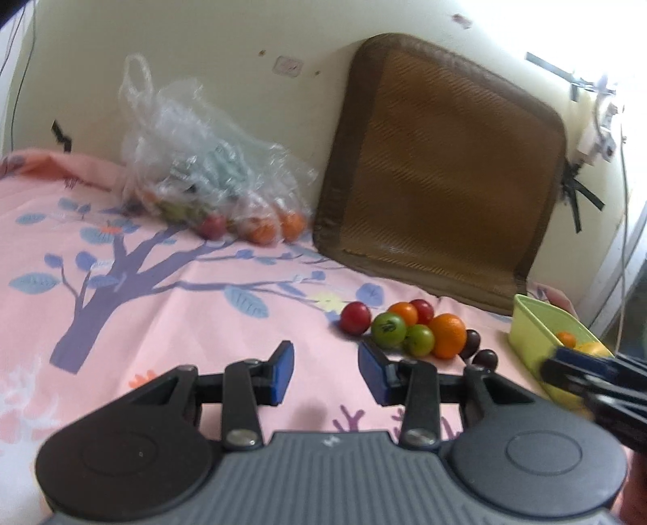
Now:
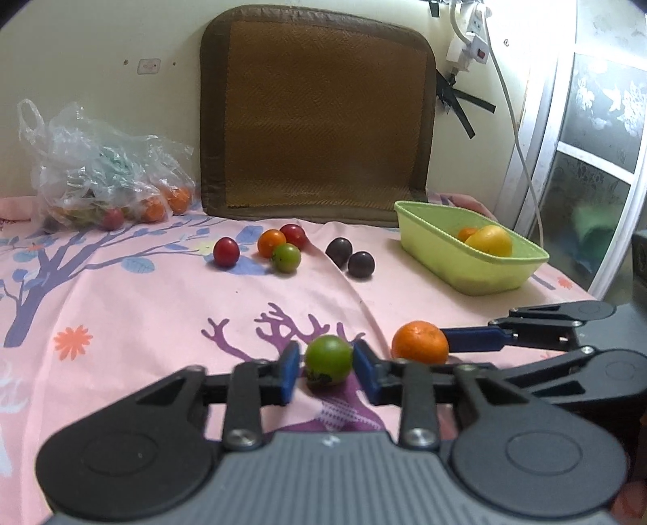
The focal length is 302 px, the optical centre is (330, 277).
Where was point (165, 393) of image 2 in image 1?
on the gripper
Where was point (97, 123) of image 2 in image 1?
[214, 111]
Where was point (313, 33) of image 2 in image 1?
[468, 88]
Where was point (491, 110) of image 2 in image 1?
[600, 208]
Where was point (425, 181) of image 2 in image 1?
[529, 269]
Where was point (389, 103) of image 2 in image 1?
[521, 182]
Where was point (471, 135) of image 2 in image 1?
[578, 230]
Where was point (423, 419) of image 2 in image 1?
on the gripper
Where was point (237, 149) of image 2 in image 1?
[365, 189]
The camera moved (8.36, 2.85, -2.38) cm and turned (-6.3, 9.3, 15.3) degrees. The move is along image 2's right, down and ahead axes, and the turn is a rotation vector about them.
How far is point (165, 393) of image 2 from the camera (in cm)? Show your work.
In image 1: it moves with the camera, so can't triangulate
Estimated depth ~ 7.8 cm
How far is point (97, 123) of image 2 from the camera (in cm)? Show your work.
In image 1: (214, 111)
Lens distortion: too large to triangulate
Estimated depth ~ 29.6 cm
